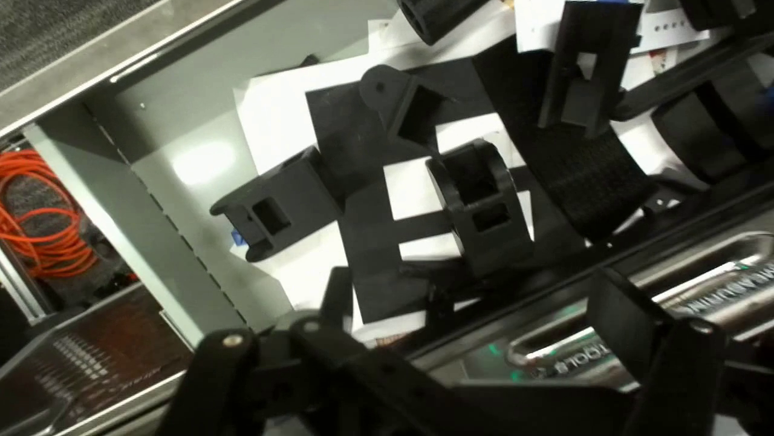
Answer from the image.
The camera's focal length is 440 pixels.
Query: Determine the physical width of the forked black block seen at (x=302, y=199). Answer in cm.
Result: about 6.6cm
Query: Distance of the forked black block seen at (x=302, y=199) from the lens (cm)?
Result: about 27.7cm
